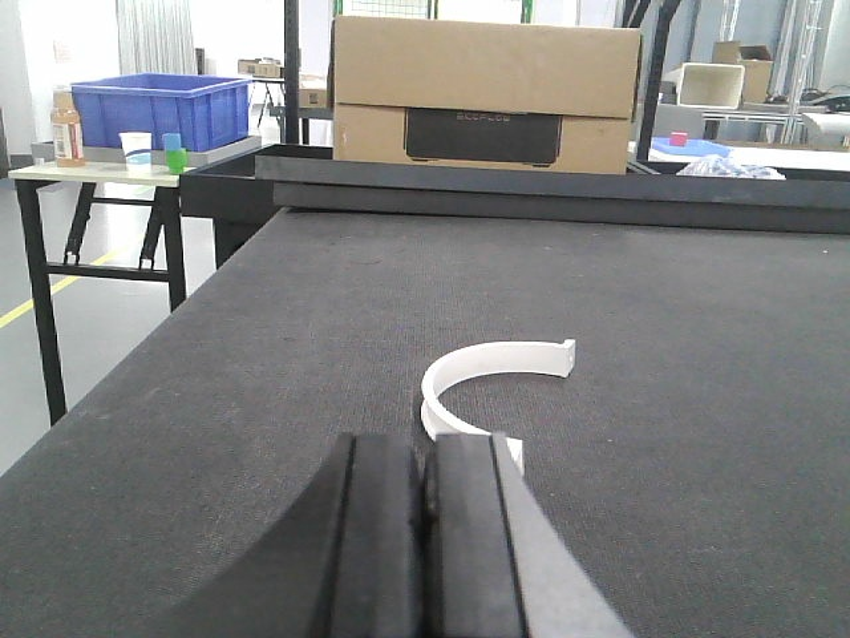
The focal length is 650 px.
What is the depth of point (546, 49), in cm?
100.5
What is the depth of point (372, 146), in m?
1.056
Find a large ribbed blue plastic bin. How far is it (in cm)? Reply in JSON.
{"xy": [199, 106], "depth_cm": 166.0}
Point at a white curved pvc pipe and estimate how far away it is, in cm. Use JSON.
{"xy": [497, 358], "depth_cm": 52.6}
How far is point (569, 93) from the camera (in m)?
1.022
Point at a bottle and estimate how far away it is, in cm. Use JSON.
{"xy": [63, 118], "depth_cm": 155.4}
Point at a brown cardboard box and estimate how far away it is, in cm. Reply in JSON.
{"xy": [444, 93], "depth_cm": 102.9}
